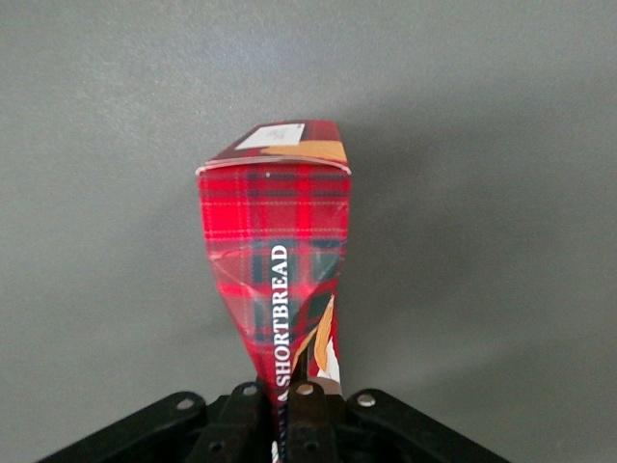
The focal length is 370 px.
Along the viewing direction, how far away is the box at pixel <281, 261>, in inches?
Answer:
4.3 inches
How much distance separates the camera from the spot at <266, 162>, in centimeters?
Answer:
10.5 centimeters
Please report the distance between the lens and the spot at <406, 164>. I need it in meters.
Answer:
0.194 meters
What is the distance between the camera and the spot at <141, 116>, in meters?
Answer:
0.183 meters
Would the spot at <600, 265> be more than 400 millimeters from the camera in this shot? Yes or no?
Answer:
no
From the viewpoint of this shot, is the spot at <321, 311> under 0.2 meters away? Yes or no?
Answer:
yes
